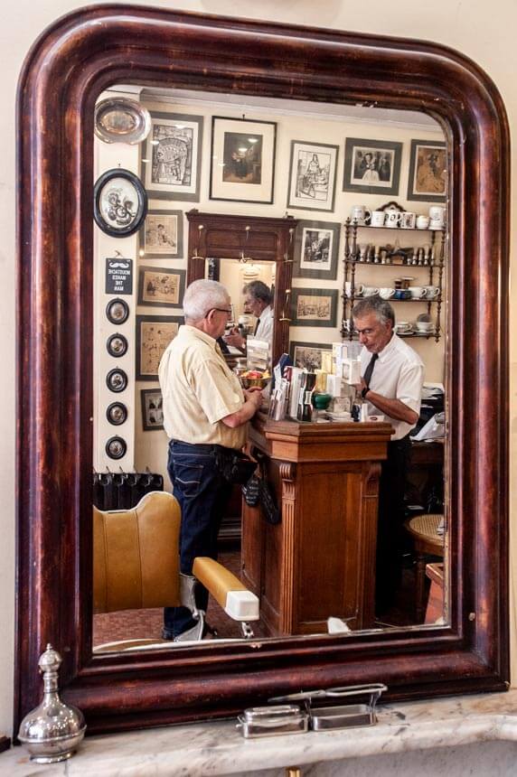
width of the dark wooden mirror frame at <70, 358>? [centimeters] 77.6 centimeters
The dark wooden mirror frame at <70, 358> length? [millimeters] I'd guess 1090 millimeters.
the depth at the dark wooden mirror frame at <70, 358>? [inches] The camera is 69.4 inches from the dark wooden mirror frame at <70, 358>.
